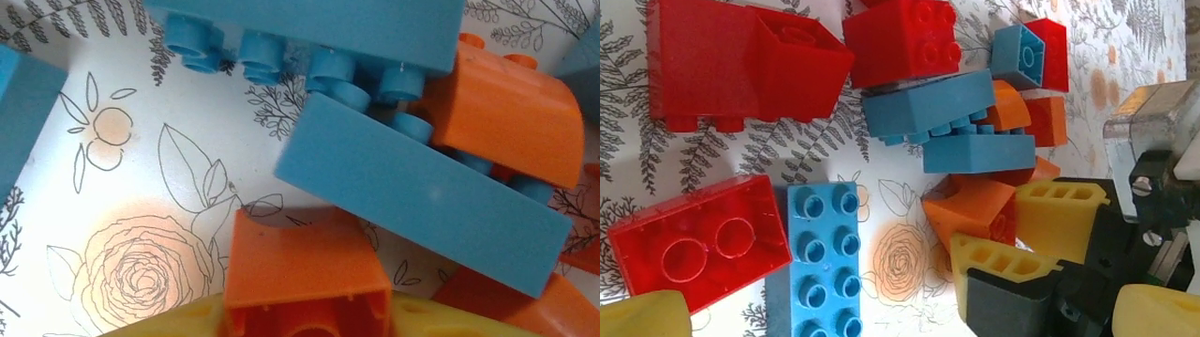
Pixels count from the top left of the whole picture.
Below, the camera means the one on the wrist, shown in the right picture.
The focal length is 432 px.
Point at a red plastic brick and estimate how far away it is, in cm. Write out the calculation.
Location: (696, 254)
Opposite edges: (624, 278), (780, 218)
Size in the image = sqrt((780 - 624)^2 + (278 - 218)^2) = 167 px
Real size: about 4.7 cm
Distance from the camera = focal length * real size / size in the image = 432 * 4.7 / 167 = 12.2 cm
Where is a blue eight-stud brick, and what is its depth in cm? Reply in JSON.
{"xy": [815, 265], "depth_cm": 15.8}
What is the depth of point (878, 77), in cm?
18.4
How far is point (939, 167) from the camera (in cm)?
22.1
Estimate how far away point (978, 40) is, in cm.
27.0
